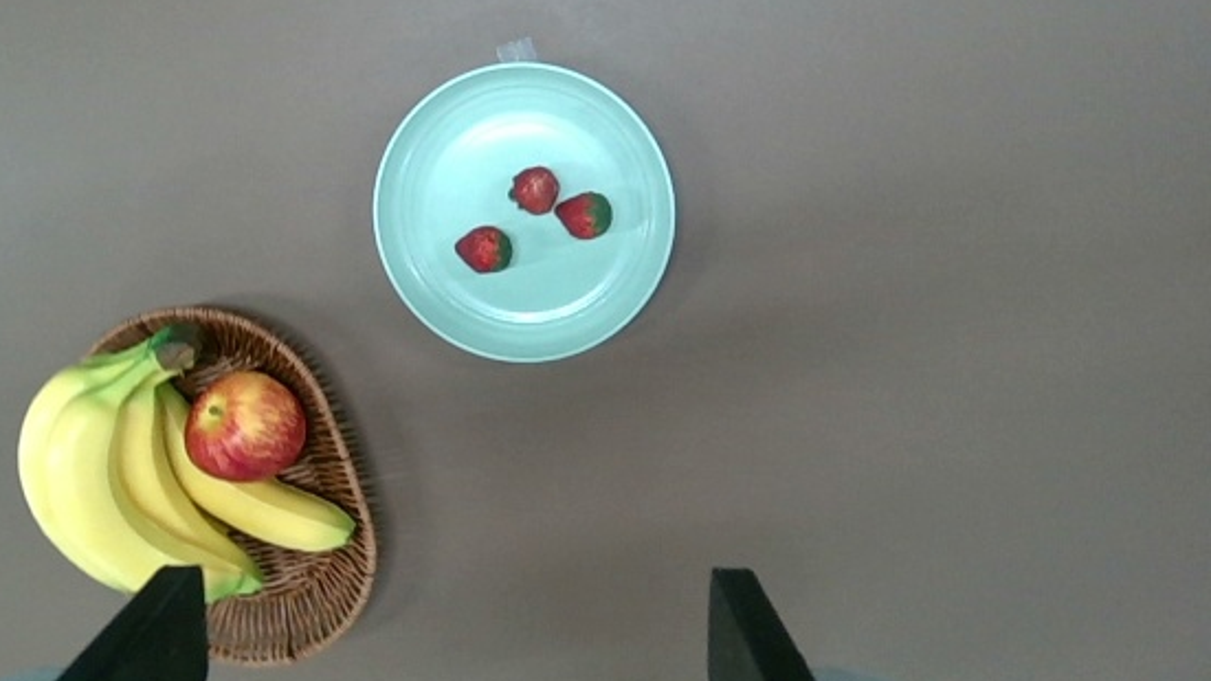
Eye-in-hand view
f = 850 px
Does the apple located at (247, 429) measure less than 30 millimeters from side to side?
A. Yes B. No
B.
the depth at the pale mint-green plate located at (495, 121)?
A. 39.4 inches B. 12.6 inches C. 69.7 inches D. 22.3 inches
D.
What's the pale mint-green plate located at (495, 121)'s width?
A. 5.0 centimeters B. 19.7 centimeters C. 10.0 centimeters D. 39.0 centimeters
B.
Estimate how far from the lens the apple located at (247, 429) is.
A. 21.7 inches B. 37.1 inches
A.
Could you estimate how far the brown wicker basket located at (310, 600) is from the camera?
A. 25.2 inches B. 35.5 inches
A.
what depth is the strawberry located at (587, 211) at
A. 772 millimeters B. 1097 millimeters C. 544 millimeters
C.
